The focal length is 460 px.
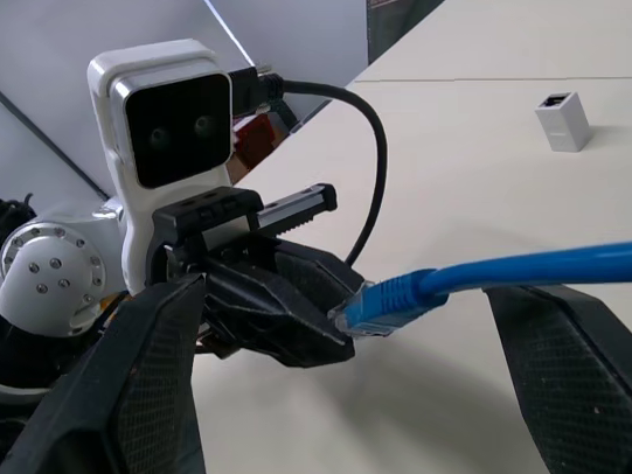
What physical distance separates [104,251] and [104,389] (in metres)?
0.20

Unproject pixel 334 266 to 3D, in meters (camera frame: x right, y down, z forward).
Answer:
(0.006, 0.009, 0.138)

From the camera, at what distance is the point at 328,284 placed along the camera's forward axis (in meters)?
0.13

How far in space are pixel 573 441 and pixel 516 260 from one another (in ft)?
0.10

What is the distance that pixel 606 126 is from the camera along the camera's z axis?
0.31 meters

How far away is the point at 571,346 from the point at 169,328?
0.206 ft

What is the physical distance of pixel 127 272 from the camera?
190 millimetres

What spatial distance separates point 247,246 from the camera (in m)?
0.18

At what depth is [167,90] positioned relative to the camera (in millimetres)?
156

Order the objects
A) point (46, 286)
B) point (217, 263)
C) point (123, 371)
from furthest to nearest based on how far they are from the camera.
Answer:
point (46, 286)
point (217, 263)
point (123, 371)

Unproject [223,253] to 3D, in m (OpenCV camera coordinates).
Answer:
(-0.034, 0.006, 0.171)

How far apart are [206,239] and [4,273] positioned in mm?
144

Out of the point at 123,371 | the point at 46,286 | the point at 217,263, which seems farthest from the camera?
the point at 46,286

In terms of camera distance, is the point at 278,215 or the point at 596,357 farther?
the point at 278,215

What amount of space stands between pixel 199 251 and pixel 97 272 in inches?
4.31

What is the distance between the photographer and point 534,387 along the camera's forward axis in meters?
0.08

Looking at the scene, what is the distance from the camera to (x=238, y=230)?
7.01 inches

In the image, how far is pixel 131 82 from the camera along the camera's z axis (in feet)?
0.50

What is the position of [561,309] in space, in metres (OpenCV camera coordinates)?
(0.038, 0.011, 0.073)

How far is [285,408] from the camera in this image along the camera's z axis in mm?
289

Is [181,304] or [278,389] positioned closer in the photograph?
[181,304]

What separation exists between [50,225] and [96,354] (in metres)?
0.20
